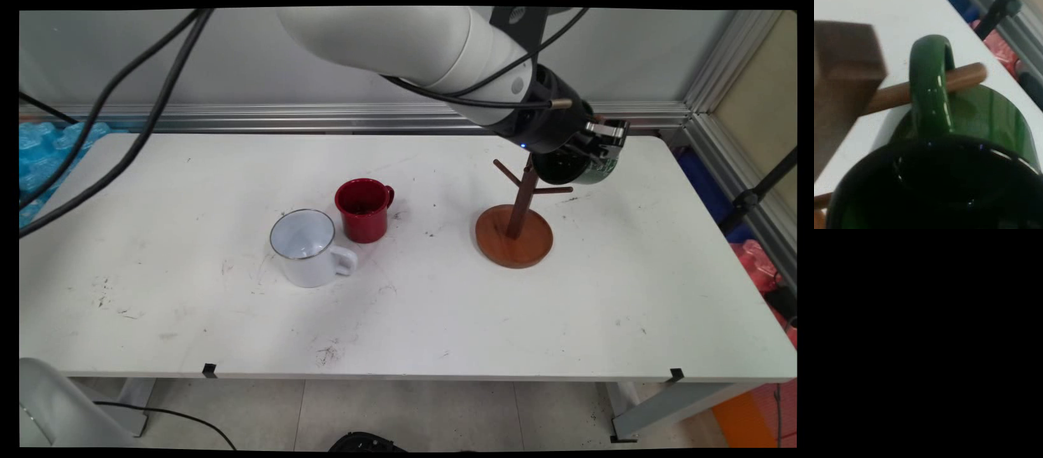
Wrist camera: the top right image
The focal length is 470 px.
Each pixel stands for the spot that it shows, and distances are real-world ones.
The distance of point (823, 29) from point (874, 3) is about 467 mm.
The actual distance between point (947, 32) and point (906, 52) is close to 82 mm.
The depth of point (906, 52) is 610 mm.
